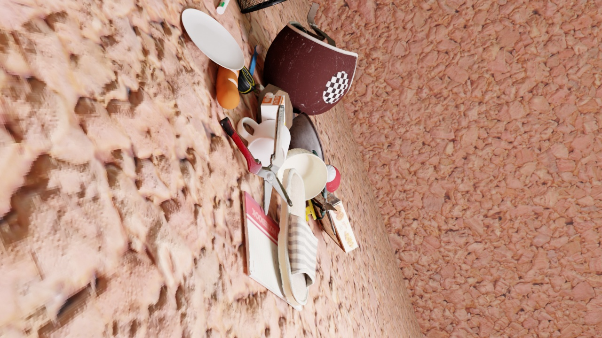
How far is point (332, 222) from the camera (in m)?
1.09
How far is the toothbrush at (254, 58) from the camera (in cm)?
105.9
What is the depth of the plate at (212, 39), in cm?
75.8
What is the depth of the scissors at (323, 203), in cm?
102.4
